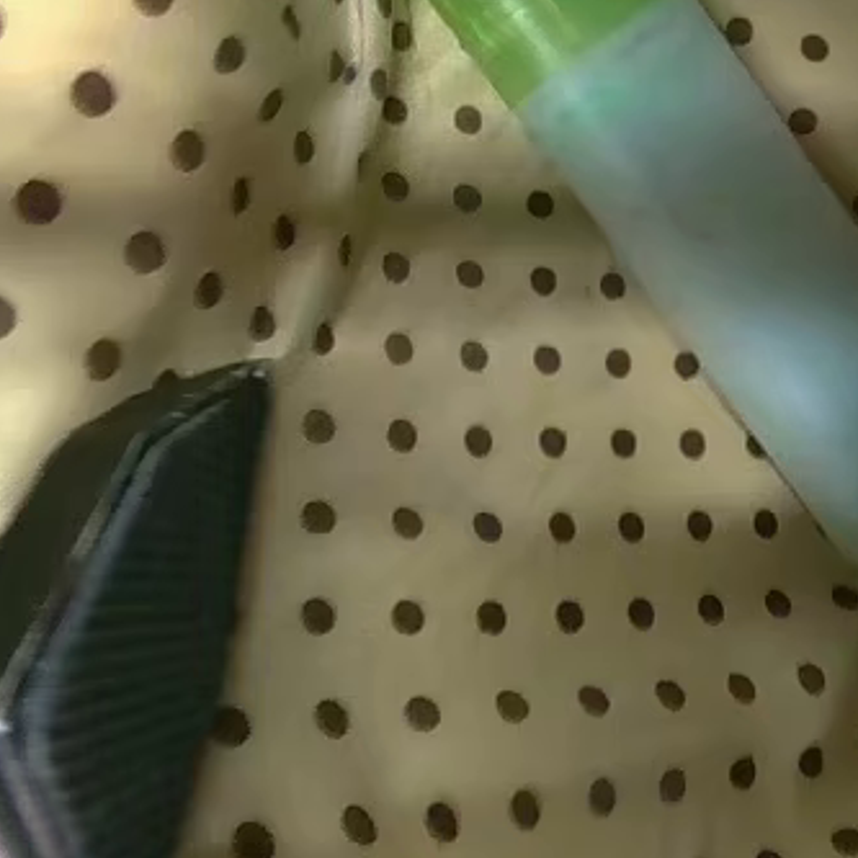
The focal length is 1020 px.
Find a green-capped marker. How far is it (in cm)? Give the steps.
Location: (650, 155)
Edge pixels: (611, 240), (776, 114)
Apparent size = √((776 - 611)² + (240 - 114)²) = 208 px
Actual size ≈ 2.3 cm
Distance = focal length · actual size / apparent size = 1020 · 2.3 / 208 = 11.3 cm
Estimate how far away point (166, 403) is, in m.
0.084
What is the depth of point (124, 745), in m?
0.069
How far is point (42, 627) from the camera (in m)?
0.063
